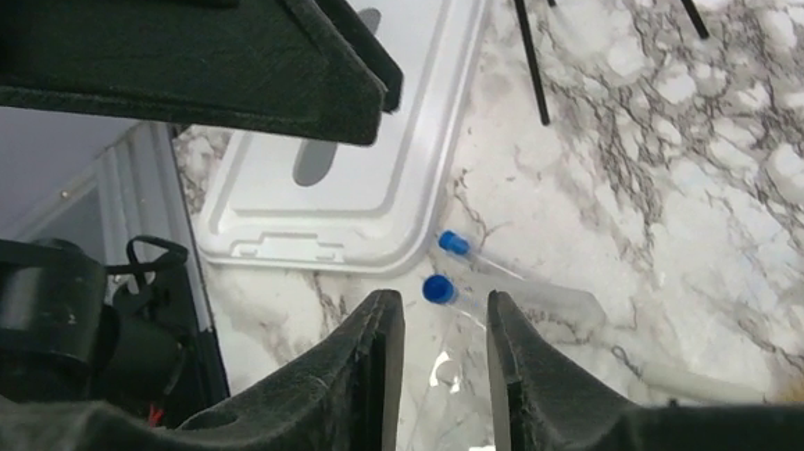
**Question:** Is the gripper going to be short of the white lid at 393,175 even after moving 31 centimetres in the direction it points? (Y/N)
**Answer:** N

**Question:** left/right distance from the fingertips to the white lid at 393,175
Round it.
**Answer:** 0.04 metres to the left

